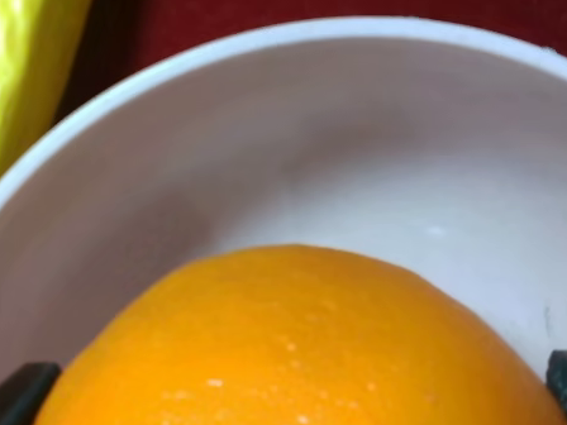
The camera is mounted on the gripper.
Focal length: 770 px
From the camera's viewpoint, is the point at (1, 4) closer in than the point at (258, 62)? Answer: Nope.
Order the point at (477, 302) and the point at (506, 123) by distance to the camera: which is closest? Answer: I'd say the point at (506, 123).
Need depth of the point at (280, 114) from the camera. Answer: I'd say 14.7 centimetres.
How far do you reckon the point at (1, 4) is from the point at (506, 123)? Answer: 10.3 centimetres or so.
What distance separates the point at (525, 289) from the camera? Answer: It's about 19.1 centimetres away.
Find the distance between the point at (262, 182) and the camera. Answer: 16.8 centimetres, roughly.
